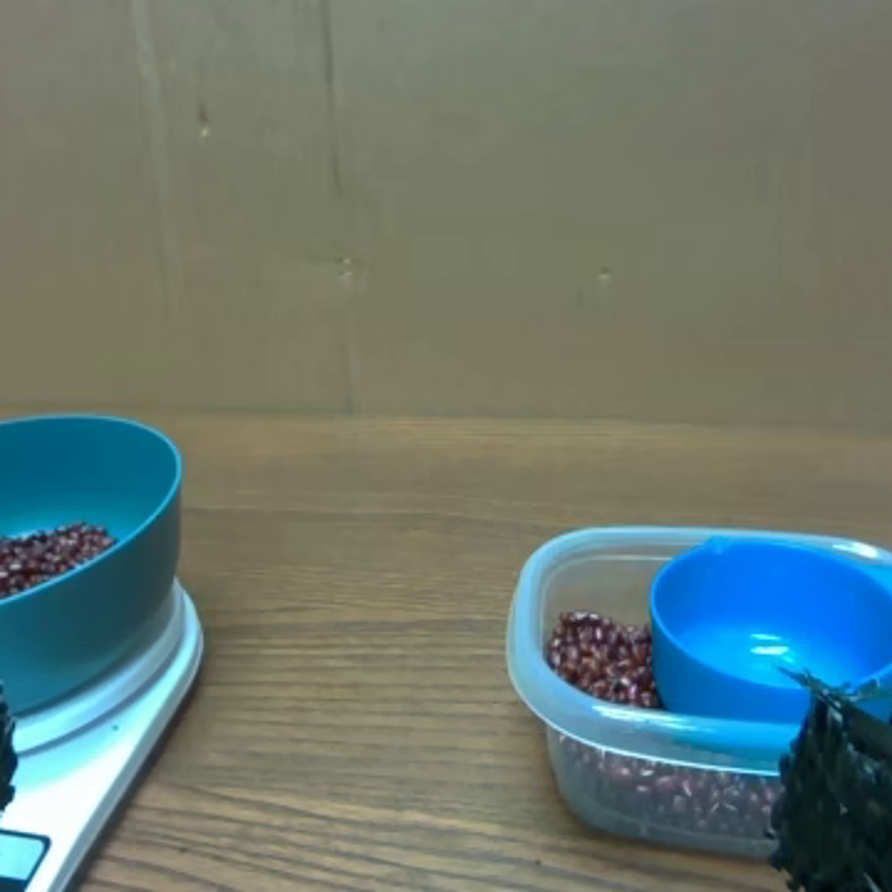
The jaws are nearer to one of the bowl @ 26,474 and the small blue scoop, namely the small blue scoop.
The three-part move needed to put the fingertips on the scale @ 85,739 is 0.13 m to the left, 0.16 m down and 0.16 m forward.
